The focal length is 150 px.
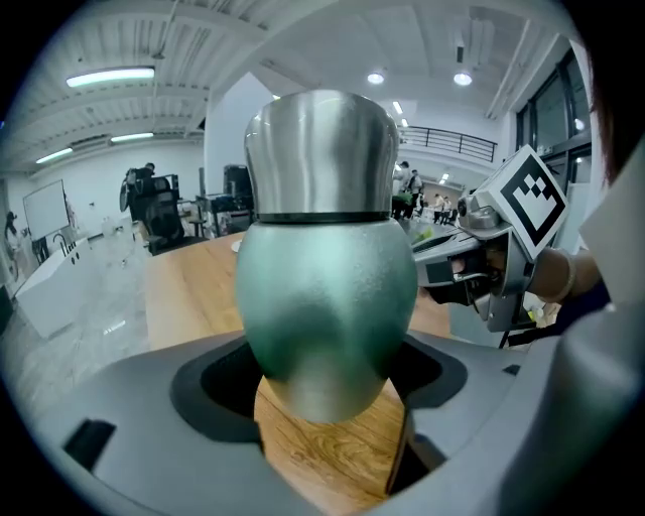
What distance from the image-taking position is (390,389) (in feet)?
0.500
